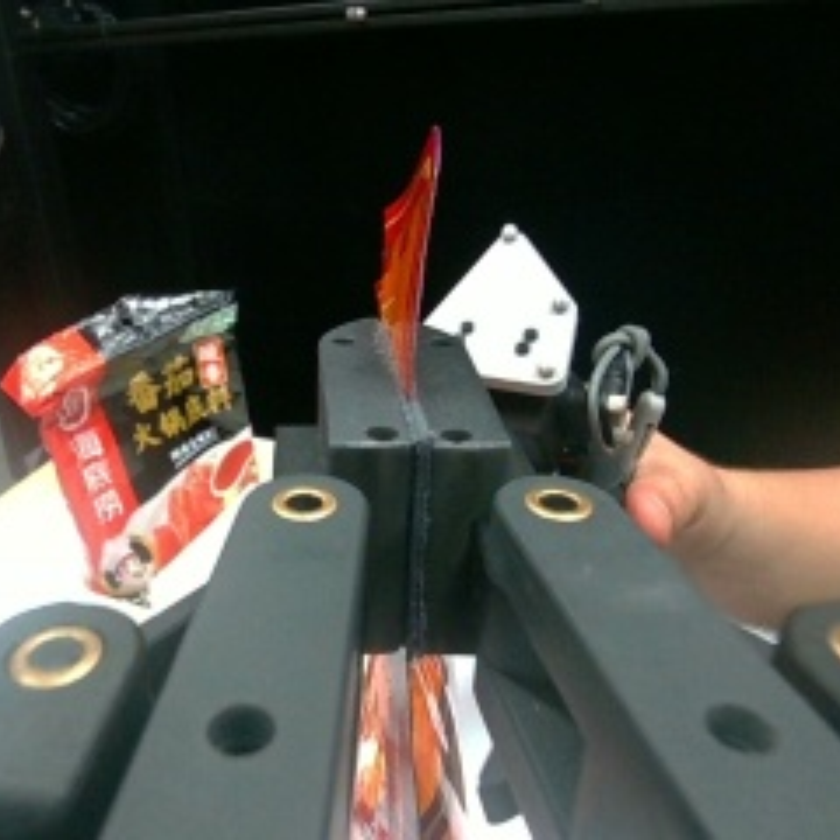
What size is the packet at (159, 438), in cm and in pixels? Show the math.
Actual span ≈ 15.4 cm
Endpoints: (103, 310), (200, 531)
Span in pixels = √((200 − 103)² + (531 − 310)²) = 241 px
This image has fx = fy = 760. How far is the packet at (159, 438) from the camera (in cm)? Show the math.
Distance = focal length × actual span ÷ span in pixels = 760 × 15.4 ÷ 241 = 48.6 cm
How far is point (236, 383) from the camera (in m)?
0.503
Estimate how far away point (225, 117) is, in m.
1.237
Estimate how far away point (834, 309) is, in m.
0.862
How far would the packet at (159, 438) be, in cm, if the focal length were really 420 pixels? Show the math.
Distance = focal length × actual span ÷ span in pixels = 420 × 15.4 ÷ 241 = 26.8 cm
